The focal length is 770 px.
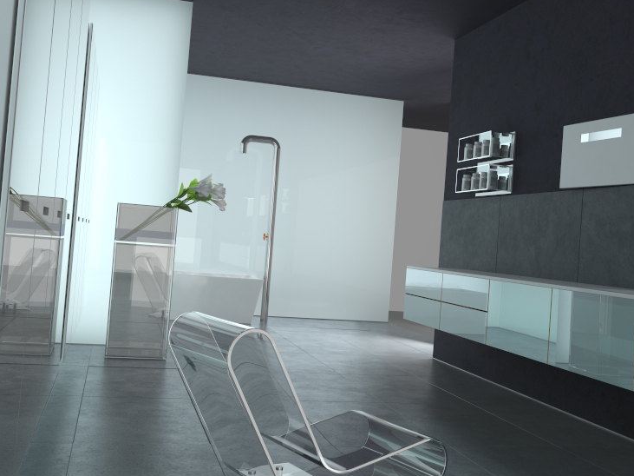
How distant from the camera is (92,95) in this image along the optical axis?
579 centimetres

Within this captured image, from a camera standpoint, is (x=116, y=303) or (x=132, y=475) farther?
(x=116, y=303)

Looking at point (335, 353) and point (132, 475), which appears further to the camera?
point (335, 353)

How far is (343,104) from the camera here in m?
12.8

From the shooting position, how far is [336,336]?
34.6 ft

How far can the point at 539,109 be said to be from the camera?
7167 millimetres

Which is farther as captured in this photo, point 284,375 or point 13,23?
point 284,375

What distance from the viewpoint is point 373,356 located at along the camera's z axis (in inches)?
349

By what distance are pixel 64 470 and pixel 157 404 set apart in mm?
1666

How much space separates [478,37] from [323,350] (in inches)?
157

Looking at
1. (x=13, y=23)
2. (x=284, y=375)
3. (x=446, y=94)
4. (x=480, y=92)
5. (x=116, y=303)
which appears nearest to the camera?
(x=13, y=23)

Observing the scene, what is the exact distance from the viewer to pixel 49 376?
3.81 meters

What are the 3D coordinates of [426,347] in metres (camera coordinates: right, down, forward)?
(1.42, 1.42, 10.02)

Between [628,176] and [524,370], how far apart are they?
2193 millimetres

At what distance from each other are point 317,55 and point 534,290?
5.77 metres

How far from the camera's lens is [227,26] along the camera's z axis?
9.29 meters

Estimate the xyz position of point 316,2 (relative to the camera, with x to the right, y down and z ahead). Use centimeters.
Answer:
(-1, -250, 808)

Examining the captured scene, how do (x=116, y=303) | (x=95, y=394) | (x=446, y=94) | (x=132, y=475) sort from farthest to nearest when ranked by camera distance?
(x=446, y=94) → (x=116, y=303) → (x=95, y=394) → (x=132, y=475)

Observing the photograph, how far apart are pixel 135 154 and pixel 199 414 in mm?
3722

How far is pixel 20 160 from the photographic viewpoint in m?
2.00

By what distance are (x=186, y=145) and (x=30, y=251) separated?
988 cm

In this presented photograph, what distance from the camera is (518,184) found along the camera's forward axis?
7.45 m

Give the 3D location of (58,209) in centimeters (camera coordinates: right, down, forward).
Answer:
(-116, -13, 344)
